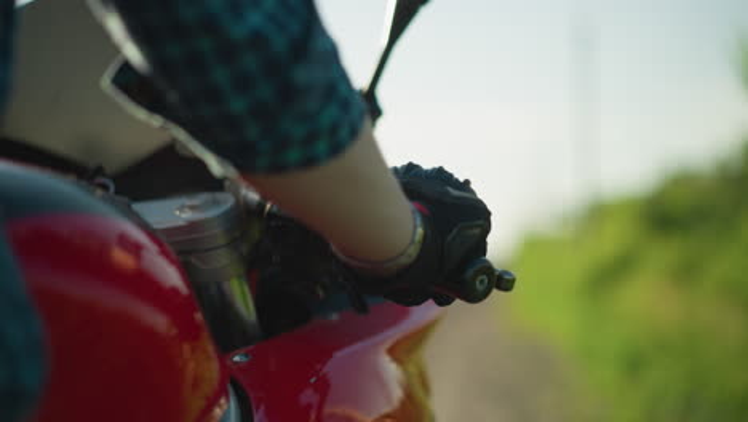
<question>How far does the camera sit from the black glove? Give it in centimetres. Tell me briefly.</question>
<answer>66.4cm, roughly.</answer>
